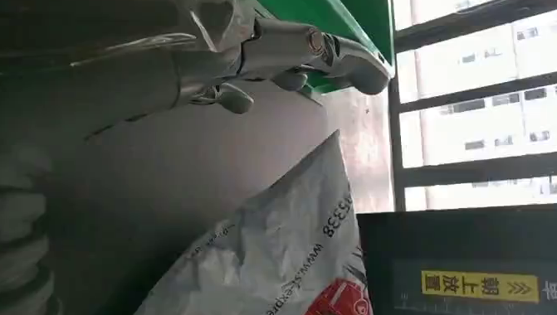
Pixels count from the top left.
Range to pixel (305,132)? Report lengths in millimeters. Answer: 381 mm
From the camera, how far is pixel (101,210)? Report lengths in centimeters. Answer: 17.8 cm
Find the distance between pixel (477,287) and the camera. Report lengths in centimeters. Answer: 25.8 cm
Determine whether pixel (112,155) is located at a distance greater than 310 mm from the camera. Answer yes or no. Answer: no
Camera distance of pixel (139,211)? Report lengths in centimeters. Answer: 19.7 cm
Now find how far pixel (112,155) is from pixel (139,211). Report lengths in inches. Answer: 1.3 in
